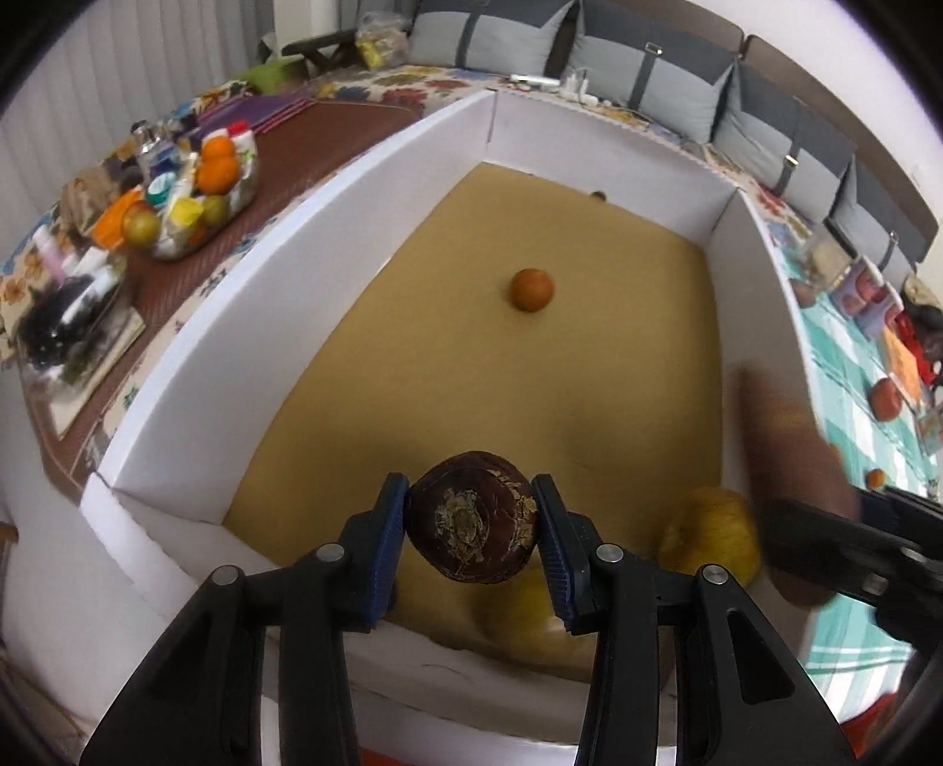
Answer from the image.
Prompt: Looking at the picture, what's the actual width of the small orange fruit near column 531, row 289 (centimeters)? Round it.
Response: 3 centimeters

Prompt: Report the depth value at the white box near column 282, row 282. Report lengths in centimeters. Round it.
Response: 16 centimeters

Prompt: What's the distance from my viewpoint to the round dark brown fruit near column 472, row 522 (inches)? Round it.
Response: 4 inches

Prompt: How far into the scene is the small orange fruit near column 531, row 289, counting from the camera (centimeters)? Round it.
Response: 24 centimeters

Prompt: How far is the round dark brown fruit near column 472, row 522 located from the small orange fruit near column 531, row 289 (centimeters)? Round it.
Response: 19 centimeters

